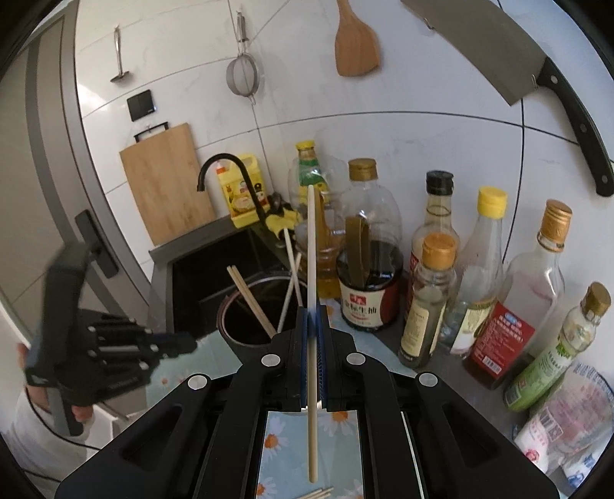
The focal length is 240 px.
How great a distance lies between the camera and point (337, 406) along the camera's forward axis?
0.223 feet

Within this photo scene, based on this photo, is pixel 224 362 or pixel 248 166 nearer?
pixel 224 362

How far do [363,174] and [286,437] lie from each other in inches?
13.55

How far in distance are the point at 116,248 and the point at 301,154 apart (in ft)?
2.44

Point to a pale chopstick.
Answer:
(312, 245)

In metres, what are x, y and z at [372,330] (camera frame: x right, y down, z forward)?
(0.106, 0.120, 0.357)

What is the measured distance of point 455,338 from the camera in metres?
0.24

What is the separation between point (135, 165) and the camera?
573mm

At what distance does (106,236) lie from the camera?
62.8 centimetres

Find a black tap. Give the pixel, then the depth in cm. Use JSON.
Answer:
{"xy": [247, 178], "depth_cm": 65.8}

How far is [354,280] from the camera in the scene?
311 mm

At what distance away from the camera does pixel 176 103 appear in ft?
1.86

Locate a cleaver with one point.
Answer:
[510,65]

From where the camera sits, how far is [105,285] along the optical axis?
0.69 meters

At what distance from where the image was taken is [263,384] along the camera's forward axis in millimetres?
69

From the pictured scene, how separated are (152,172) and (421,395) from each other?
831 mm

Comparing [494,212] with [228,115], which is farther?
[228,115]

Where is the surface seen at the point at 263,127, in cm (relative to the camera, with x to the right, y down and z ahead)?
(-14.2, -42.5, 69.6)

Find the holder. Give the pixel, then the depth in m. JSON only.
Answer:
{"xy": [250, 318], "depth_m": 0.271}

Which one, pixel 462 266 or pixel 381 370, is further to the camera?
pixel 462 266

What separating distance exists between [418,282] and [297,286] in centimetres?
13.0
